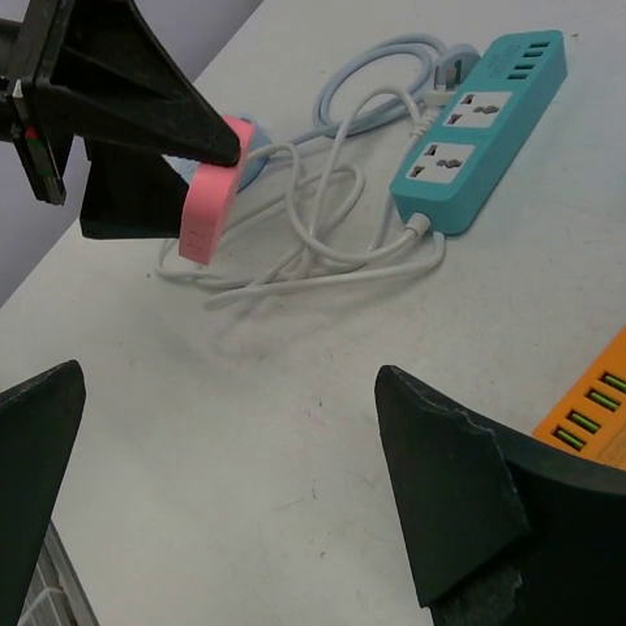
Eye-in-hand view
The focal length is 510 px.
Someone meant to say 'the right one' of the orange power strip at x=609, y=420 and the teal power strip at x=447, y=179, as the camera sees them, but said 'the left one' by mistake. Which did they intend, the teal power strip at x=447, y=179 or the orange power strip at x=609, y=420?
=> The orange power strip.
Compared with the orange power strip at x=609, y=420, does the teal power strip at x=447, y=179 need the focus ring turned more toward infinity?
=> Yes.
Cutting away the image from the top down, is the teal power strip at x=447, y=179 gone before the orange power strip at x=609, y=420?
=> Yes.
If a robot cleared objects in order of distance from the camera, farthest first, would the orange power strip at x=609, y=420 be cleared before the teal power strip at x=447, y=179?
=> No.
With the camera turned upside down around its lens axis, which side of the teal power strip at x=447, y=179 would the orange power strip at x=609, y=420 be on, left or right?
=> Left.
